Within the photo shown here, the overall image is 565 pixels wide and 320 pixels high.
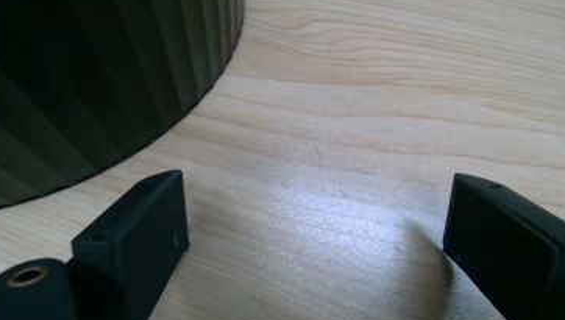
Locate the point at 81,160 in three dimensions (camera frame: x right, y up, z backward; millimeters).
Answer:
(-60, 0, -102)

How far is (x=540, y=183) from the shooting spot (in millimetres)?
116

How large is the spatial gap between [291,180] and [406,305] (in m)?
0.051

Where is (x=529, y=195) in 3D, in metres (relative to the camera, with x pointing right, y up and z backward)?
(0.085, -0.012, -0.114)

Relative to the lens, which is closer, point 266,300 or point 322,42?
point 266,300

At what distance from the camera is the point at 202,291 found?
9.4cm

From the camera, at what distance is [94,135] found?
3.83 inches

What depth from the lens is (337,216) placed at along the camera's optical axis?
10.7cm

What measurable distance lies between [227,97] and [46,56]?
0.065 m

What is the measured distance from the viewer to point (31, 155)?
90 millimetres

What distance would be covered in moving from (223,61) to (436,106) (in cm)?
8.5

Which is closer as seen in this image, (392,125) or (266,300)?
(266,300)

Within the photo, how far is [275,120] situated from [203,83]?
1.16 inches

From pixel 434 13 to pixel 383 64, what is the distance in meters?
0.047

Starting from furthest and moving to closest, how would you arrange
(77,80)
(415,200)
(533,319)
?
(415,200)
(77,80)
(533,319)

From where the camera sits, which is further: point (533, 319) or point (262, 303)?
point (262, 303)

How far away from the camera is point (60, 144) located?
3.62 inches

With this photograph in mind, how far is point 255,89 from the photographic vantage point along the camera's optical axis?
0.437ft

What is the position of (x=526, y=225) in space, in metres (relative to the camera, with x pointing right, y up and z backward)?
(0.046, -0.012, -0.063)

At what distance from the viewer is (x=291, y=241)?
10.3 centimetres

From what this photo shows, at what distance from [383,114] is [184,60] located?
74 mm

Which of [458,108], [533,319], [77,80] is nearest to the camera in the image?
[533,319]

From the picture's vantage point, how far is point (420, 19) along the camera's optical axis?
16.0 cm
